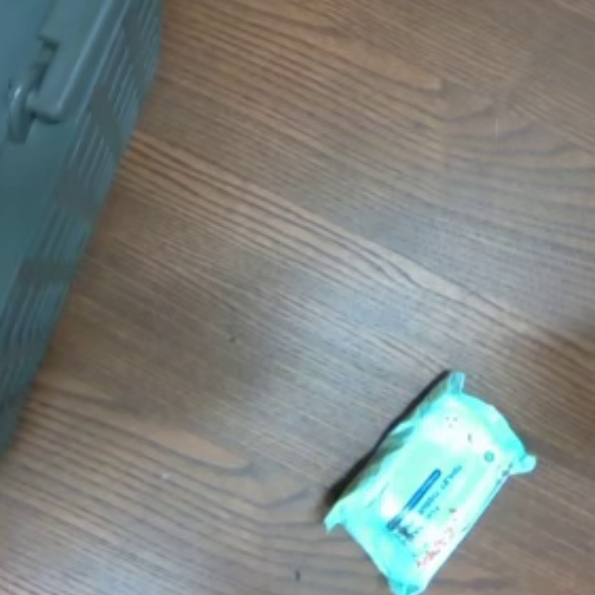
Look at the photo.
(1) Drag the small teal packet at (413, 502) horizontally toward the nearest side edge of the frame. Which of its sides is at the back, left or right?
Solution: Left.
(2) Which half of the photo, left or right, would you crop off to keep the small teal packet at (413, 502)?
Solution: Left.
